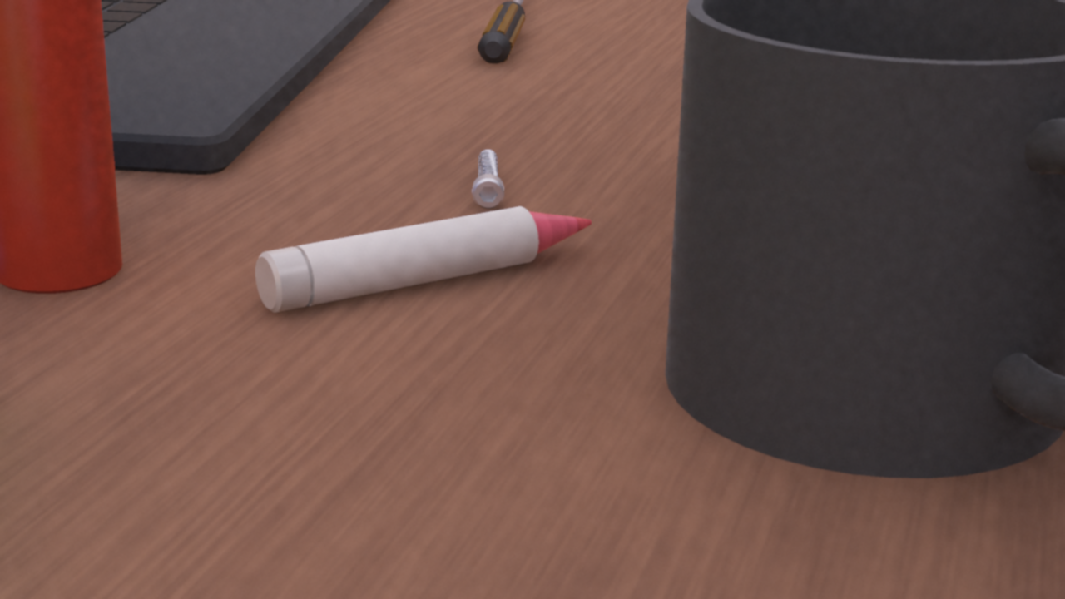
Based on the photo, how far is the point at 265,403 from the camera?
0.331 m

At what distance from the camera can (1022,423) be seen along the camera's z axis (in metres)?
0.309

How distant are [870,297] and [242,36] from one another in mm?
372

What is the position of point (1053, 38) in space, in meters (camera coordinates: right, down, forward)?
(0.112, -0.056, 0.335)

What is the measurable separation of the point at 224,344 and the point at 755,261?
0.129 m

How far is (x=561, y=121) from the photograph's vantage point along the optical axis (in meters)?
0.545

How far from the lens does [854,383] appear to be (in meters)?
0.300

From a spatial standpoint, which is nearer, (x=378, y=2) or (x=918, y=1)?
(x=918, y=1)

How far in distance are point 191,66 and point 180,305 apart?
0.200 m

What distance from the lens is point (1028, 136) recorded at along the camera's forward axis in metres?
0.283

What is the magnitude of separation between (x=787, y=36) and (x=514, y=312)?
0.093 metres

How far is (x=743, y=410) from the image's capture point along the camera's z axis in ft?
1.033

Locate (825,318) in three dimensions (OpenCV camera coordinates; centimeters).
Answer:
(5.6, 0.4, 29.7)

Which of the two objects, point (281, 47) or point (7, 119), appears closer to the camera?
point (7, 119)

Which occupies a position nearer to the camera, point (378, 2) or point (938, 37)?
point (938, 37)

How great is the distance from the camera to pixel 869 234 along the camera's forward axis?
0.289 m

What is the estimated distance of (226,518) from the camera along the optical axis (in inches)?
11.26
